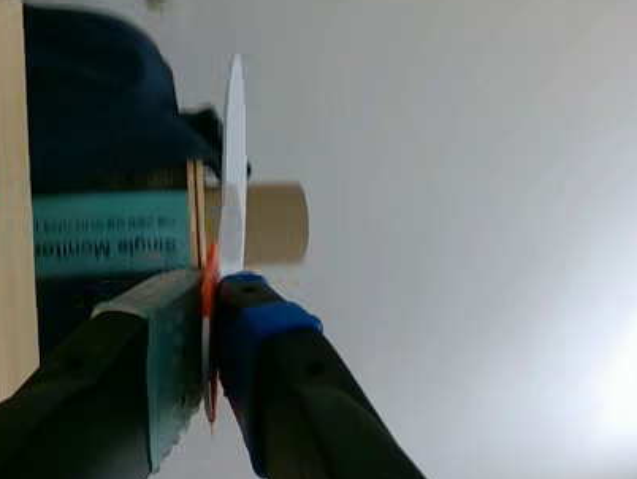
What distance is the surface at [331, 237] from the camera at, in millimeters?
About 1111 millimeters.
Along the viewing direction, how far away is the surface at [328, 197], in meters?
1.045 meters from the camera.
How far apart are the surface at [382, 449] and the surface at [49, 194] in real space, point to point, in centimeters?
Approximately 46.9 centimeters.
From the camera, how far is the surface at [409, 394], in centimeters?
Maybe 149.4 centimeters.
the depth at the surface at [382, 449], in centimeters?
7.2 centimeters, roughly.
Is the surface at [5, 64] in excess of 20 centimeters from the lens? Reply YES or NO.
YES
